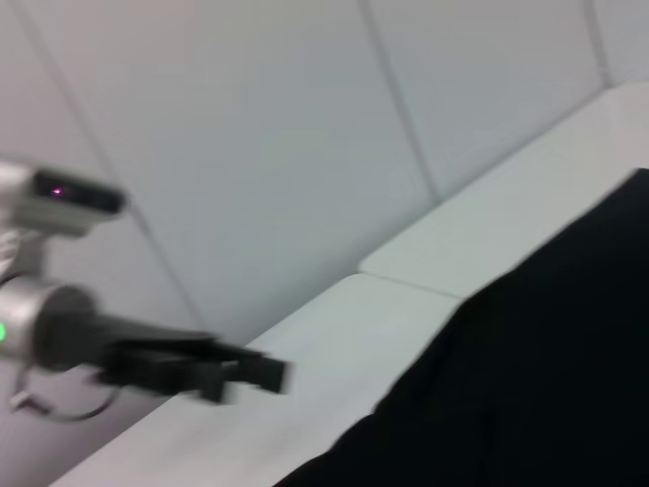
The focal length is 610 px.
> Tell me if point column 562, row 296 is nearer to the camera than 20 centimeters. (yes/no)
No.
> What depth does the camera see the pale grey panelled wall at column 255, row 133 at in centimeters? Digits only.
77.7
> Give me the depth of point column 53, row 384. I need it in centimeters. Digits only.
74.0
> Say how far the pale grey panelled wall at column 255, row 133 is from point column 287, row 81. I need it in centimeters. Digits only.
7.7
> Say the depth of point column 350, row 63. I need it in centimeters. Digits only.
80.9
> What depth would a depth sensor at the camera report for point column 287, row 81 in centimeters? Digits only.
78.0
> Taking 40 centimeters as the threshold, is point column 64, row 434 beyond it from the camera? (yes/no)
Yes.
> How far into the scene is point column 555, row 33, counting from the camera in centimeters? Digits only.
94.3
